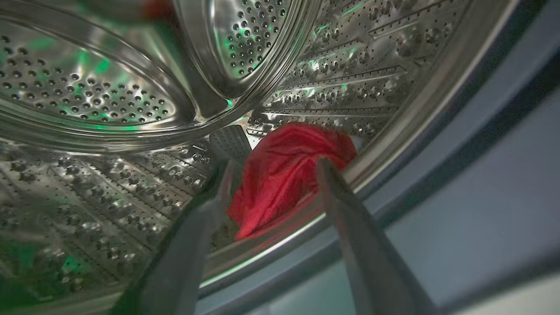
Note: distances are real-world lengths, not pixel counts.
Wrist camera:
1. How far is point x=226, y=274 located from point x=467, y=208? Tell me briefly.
Roughly 7.1 inches.
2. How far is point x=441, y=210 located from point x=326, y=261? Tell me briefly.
Roughly 3.6 inches.
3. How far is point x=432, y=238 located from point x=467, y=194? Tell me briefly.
Roughly 1.4 inches.
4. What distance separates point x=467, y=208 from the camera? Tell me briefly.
It's 4.7 inches away.
